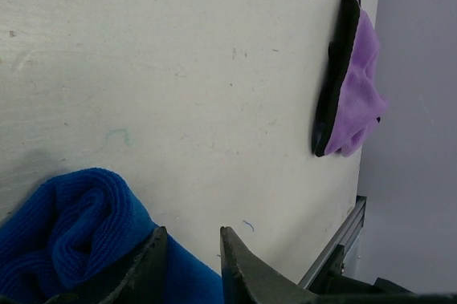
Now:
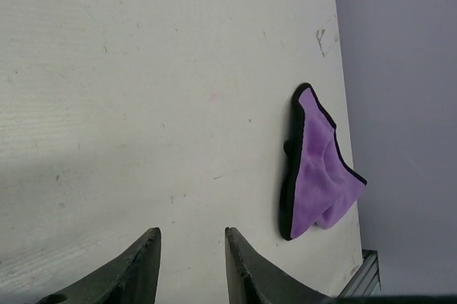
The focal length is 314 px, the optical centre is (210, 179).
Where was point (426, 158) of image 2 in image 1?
[441, 102]
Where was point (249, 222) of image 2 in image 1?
[292, 122]
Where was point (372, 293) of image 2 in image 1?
[356, 239]
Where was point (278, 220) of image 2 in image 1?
[311, 132]
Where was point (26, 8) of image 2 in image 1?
out of view
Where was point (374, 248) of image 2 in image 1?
[365, 194]
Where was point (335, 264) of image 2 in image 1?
[339, 199]
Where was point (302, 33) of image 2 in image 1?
out of view
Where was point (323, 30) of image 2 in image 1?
out of view
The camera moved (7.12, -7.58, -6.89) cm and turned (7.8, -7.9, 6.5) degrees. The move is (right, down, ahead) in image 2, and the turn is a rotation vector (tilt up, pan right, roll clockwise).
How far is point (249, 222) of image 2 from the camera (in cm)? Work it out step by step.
In image 1: (292, 122)
Lens distortion: small
With the camera's turn undone = (292, 122) rotated by (-7.8, 7.9, -6.5) degrees = (333, 152)
Parallax in x = 333 - 249 = 84 px
Pixels from centre = 333 - 210 = 123 px
Depth = (focal length * move right - pixels from centre * move ahead) / parallax = (314 * 7.12 - 123 * (-6.89)) / 84 = (2235.68 - (-847.47)) / 84 = 3083.15 / 84 = 36.7 cm
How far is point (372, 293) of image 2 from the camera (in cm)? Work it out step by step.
In image 1: (356, 239)
Lens distortion: small
With the camera's turn undone = (356, 239) rotated by (-7.8, 7.9, -6.5) degrees = (428, 270)
Parallax in x = 428 - 372 = 56 px
Pixels from centre = 428 - 210 = 218 px
Depth = (focal length * move right - pixels from centre * move ahead) / parallax = (314 * 7.12 - 218 * (-6.89)) / 56 = (2235.68 - (-1502.02)) / 56 = 3737.7 / 56 = 66.7 cm
